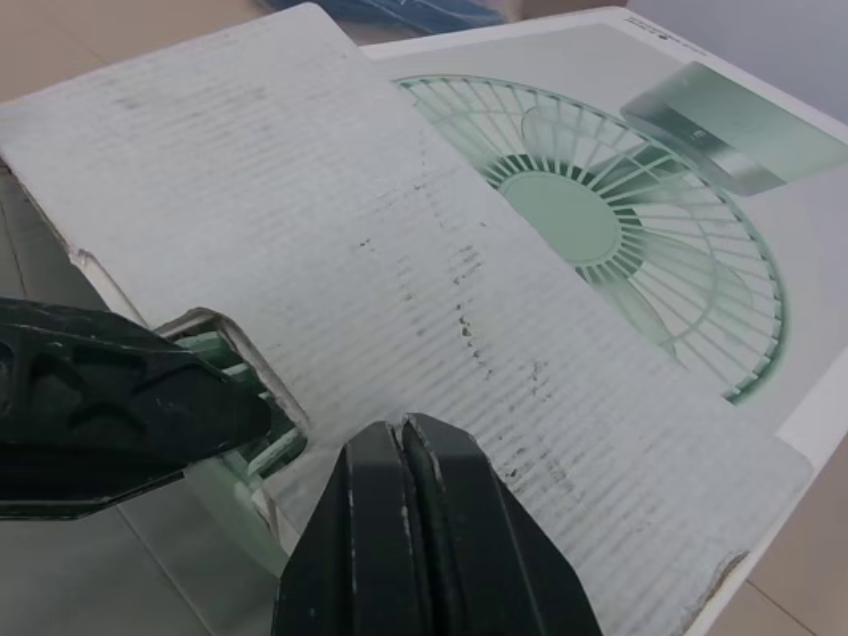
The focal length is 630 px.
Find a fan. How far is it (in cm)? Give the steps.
Pixel: (667, 247)
Endpoints: (487, 79), (778, 354)
Span in pixels = √((778 - 487)² + (354 - 79)²) = 400 px
True span ≈ 10.3 cm
Depth = focal length × true span / span in pixels = 630 × 10.3 / 400 = 16.2 cm
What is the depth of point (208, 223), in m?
0.123
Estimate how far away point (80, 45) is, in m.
0.306
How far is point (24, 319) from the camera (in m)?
0.084
